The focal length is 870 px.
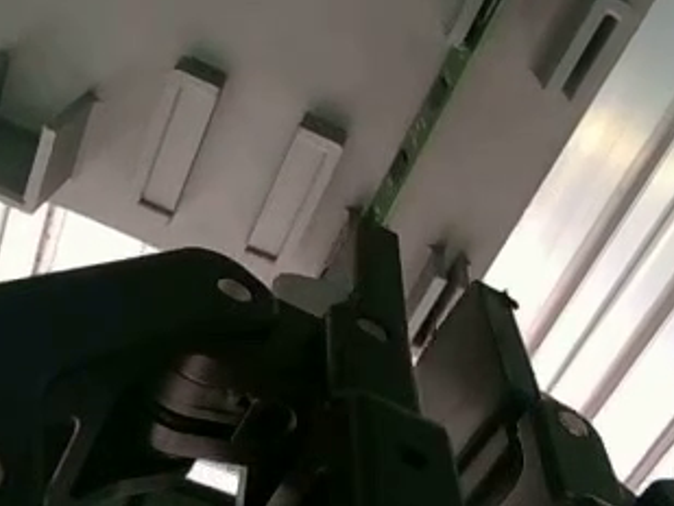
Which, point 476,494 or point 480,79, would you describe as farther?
point 480,79

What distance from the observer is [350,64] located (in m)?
0.308

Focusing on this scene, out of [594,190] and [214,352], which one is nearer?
[214,352]

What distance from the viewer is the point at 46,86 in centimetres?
32.1

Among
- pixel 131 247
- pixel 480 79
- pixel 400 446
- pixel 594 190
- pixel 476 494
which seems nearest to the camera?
pixel 400 446

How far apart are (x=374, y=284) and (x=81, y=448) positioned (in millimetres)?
53

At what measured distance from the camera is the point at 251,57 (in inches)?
12.18

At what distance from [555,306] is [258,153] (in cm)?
13.5

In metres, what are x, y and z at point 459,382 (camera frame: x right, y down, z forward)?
(0.020, 0.022, 0.142)

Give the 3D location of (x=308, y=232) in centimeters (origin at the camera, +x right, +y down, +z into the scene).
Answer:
(-1.1, -0.7, 33.5)

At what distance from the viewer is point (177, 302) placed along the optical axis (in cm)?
10.6

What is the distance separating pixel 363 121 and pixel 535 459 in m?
0.216

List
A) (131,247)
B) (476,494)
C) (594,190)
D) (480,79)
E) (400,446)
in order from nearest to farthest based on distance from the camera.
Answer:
1. (400,446)
2. (476,494)
3. (480,79)
4. (594,190)
5. (131,247)

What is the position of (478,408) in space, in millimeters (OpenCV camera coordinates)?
(22, 24, 130)

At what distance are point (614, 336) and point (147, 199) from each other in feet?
0.643

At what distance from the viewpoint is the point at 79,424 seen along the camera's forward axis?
93 millimetres

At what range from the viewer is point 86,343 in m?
0.093

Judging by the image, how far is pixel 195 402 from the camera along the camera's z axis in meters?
0.108

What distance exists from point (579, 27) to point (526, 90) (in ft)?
0.106

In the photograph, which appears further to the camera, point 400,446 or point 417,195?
point 417,195

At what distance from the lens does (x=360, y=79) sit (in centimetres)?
31.0

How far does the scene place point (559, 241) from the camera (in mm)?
339

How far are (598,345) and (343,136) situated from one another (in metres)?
0.141
